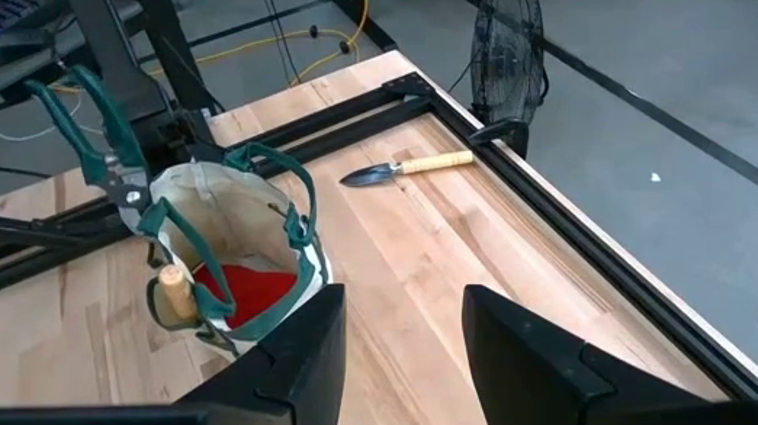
1. How distant is the bag near (228, 229) from the gripper fingertips?
16.4in
